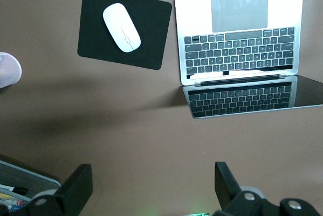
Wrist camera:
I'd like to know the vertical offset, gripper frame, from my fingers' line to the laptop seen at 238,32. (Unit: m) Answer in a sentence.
According to the wrist camera, the laptop seen at 238,32 sits relative to the claw's center line at 0.167 m up.
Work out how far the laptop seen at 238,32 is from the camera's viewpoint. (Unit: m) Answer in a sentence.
The camera is separated from the laptop seen at 238,32 by 0.500 m.
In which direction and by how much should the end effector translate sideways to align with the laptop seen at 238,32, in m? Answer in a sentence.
The arm's lateral step to align the jaws with the laptop seen at 238,32 is 0.180 m right.
